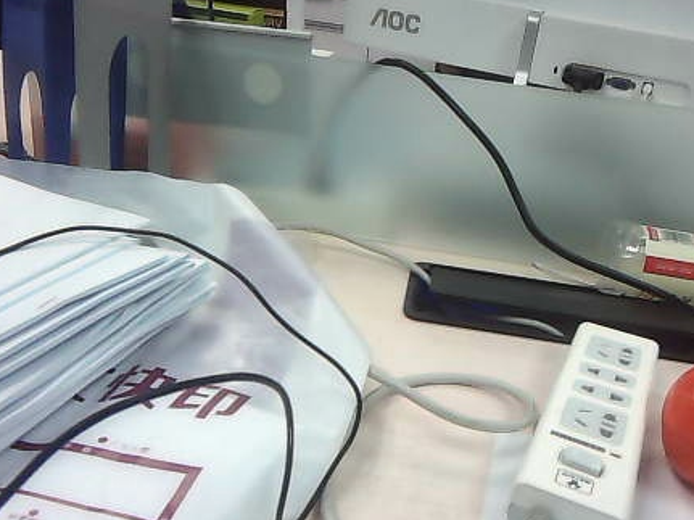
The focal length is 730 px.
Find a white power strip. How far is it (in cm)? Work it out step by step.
Pixel: (585, 446)
Edges: (534, 432), (640, 460)
Size in the image = √((640 − 534)² + (460 − 432)²) = 110 px
Physical size ≈ 5.5 cm
Distance from the camera = focal length × physical size ÷ size in the image = 730 × 5.5 ÷ 110 = 36.5 cm
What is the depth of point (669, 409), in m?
0.413
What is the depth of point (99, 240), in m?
0.414
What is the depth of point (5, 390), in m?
0.317
